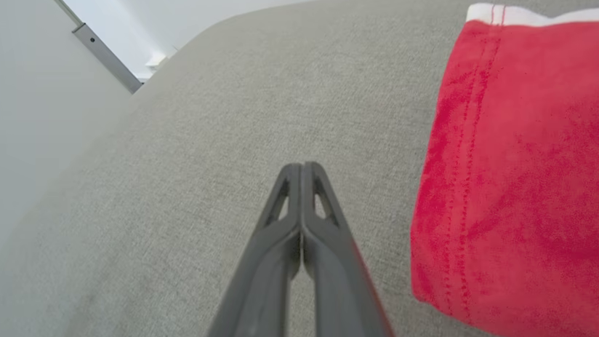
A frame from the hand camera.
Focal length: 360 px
**Question:** ok so the point at (403, 13) and the point at (102, 296), which one is further away from the camera in this shot
**Answer:** point at (403, 13)

**Question:** ok so the point at (377, 44) and the point at (235, 220), which one is further away from the camera in this shot
**Answer:** point at (377, 44)

**Question:** ok so the point at (519, 236) and the point at (429, 2), which one is further away from the camera in this shot
**Answer:** point at (429, 2)

**Question:** Estimate how far from the lens the point at (232, 142) is. (Unit: millimetres) Just the number.
**Answer:** 311

**Question:** How far would I have to move to get from the point at (232, 142) to the point at (377, 44) in a straight line in millimetres? Just the number.
**Answer:** 152

**Question:** distance the point at (519, 236) and the point at (403, 13)
(Unit: millimetres) Just the number.
**Answer:** 275

**Question:** Please compute the straight-line distance between the point at (429, 2) and the point at (235, 220). (Unit: millimetres) Just the number.
**Answer:** 263

